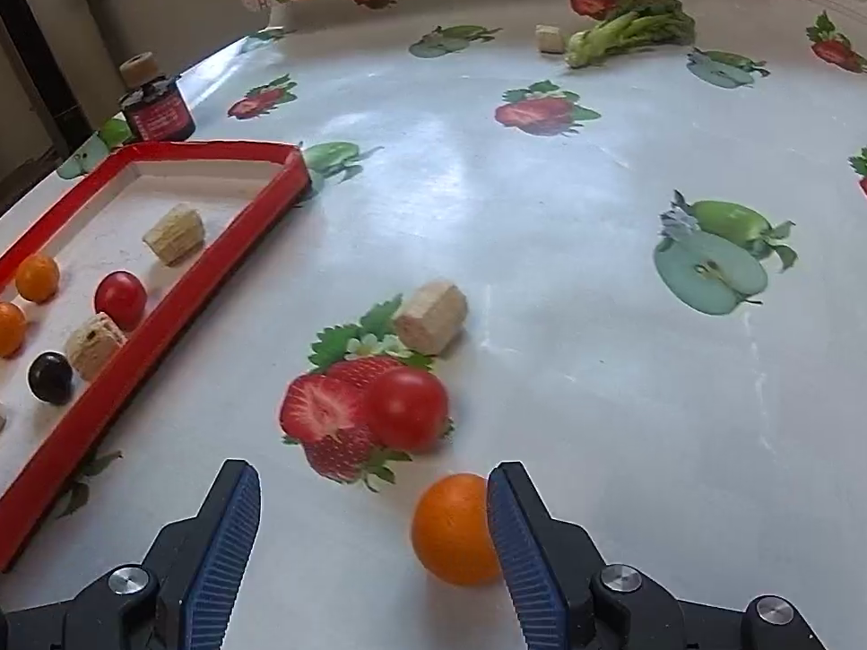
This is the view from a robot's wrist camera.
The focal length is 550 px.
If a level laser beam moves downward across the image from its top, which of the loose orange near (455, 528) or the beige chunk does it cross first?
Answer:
The beige chunk
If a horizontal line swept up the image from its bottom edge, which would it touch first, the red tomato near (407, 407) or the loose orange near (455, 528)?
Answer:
The loose orange
